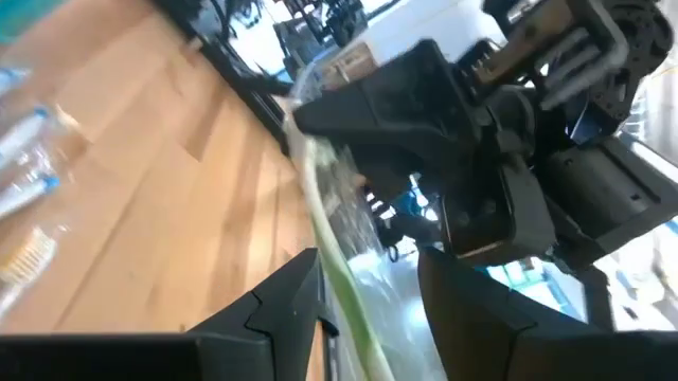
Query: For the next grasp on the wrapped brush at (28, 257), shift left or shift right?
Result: left
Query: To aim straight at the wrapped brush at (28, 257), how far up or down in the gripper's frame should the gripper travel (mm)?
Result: down by 37 mm
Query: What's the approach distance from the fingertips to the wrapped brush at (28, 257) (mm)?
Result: roughly 59 mm
